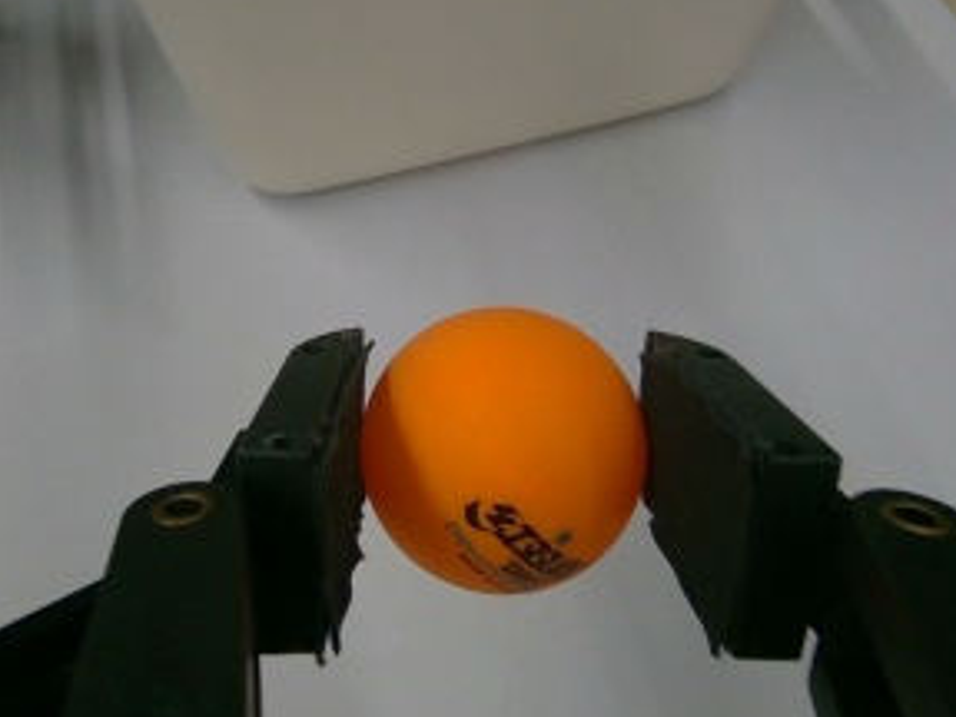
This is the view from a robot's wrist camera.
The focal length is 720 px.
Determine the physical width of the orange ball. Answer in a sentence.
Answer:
The real-world width of the orange ball is close to 4 cm.
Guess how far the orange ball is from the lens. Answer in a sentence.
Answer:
From the viewpoint of this photo, the orange ball is 8 cm away.
